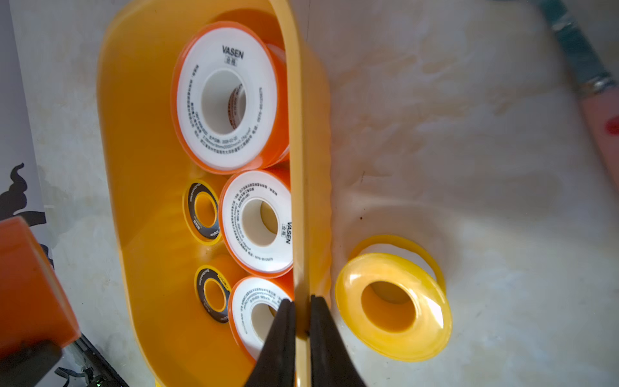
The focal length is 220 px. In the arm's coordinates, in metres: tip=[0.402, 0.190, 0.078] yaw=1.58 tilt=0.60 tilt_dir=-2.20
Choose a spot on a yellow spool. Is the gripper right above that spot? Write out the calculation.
Yellow spool: pixel (403, 327)
Where the gripper would land: (304, 311)
Offset right in the image ≈ 0.038 m
Offset up in the image ≈ -0.022 m
Image right, in the arm's axes = (cos(yaw), sin(yaw)) = (cos(1.58), sin(1.58)) = (-0.009, 1.000)
Image up, in the arm's axes = (-sin(yaw), cos(yaw)) = (-1.000, -0.009)
Move = offset right × image right + offset up × image up = 0.038 × (-0.009, 1.000) + (-0.022) × (-1.000, -0.009) = (0.022, 0.038) m
New position = tip + move = (0.402, 0.190) + (0.022, 0.038) = (0.424, 0.228) m
Length of the move = √(0.022² + 0.038²) = 0.044 m
Lined up (within 0.02 m)? 0.044 ≥ 0.02, so no
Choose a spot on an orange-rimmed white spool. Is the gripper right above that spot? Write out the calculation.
Orange-rimmed white spool: pixel (229, 86)
Where the gripper would land: (304, 311)
Offset right in the image ≈ -0.064 m
Offset up in the image ≈ 0.102 m
Image right, in the arm's axes = (cos(yaw), sin(yaw)) = (cos(1.58), sin(1.58)) = (-0.009, 1.000)
Image up, in the arm's axes = (-sin(yaw), cos(yaw)) = (-1.000, -0.009)
Move = offset right × image right + offset up × image up = -0.064 × (-0.009, 1.000) + 0.102 × (-1.000, -0.009) = (-0.101, -0.065) m
New position = tip + move = (0.402, 0.190) + (-0.101, -0.065) = (0.301, 0.125) m
Length of the move = √((-0.101)² + (-0.065)²) = 0.120 m
Lined up (within 0.02 m)? 0.120 ≥ 0.02, so no
